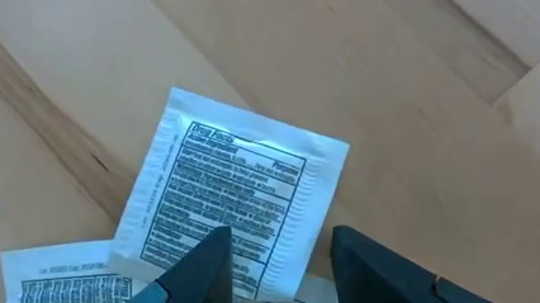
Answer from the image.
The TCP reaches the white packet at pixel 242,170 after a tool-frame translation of 0.01 meters left, 0.02 meters up and 0.01 meters forward.
